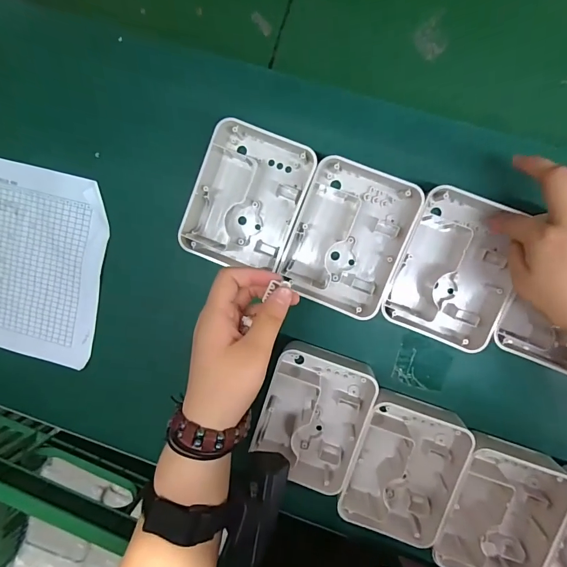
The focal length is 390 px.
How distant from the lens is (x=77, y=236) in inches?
16.32

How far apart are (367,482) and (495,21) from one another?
1.536ft

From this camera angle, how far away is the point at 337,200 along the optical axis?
1.237 feet

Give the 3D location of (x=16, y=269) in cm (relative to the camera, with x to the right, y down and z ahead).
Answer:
(-29.3, -1.6, 42.4)

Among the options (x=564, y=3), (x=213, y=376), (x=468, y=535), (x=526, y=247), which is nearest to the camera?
(x=213, y=376)

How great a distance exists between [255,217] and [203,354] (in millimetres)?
172

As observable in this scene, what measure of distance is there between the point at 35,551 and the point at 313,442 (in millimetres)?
732

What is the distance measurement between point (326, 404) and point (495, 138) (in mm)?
309

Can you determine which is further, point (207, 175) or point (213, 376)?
point (207, 175)

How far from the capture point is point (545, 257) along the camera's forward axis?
271 mm

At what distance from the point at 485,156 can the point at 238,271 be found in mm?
273

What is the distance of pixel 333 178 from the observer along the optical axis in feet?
1.222

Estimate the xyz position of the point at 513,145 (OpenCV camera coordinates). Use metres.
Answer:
(0.216, -0.130, 0.364)

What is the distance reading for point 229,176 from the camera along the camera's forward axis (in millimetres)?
388

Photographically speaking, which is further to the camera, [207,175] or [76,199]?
[76,199]

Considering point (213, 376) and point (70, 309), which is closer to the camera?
point (213, 376)

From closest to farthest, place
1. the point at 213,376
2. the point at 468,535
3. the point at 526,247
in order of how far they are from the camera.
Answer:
the point at 213,376, the point at 526,247, the point at 468,535

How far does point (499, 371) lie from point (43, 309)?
0.495 m

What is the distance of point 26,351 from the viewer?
0.428m

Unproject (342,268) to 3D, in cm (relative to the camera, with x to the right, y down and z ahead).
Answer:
(5.7, -1.4, 37.9)

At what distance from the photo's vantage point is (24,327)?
0.431 meters

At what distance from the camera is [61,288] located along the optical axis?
0.426 metres

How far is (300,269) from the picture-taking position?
380 millimetres
